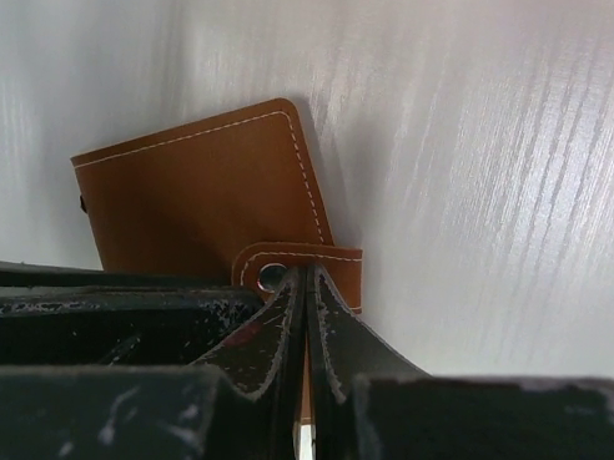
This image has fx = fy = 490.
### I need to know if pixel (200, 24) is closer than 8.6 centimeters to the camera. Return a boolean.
False

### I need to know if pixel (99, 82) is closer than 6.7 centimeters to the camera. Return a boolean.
False

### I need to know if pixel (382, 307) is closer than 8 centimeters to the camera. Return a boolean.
False

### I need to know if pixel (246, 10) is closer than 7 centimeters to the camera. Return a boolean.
False

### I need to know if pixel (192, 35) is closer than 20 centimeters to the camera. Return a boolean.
True

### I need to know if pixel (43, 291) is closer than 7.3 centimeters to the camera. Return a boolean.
False

